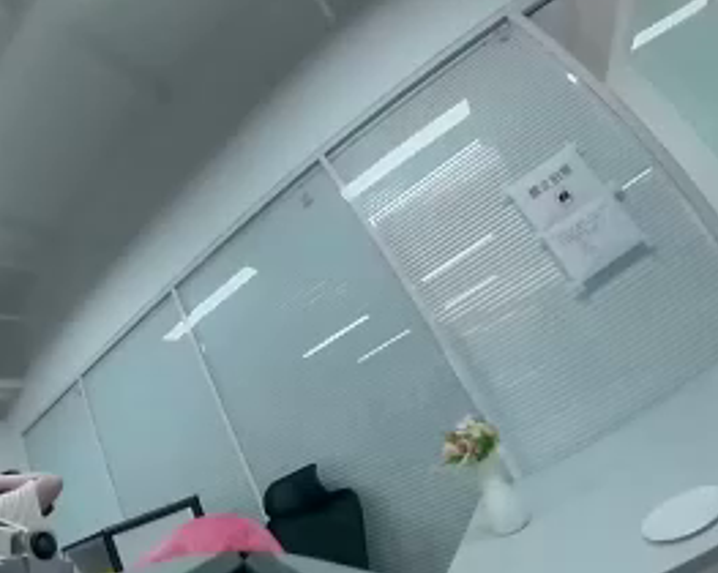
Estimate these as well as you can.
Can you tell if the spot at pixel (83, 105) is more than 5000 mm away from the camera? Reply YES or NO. NO
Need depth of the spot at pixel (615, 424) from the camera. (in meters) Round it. Its depth is about 1.41 m.
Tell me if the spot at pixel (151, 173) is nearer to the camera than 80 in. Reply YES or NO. NO
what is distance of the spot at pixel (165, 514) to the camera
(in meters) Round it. Approximately 1.35 m.
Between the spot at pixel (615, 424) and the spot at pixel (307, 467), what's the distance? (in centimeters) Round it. Close to 124 cm.
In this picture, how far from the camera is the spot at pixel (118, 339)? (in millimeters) Approximately 2399 mm.
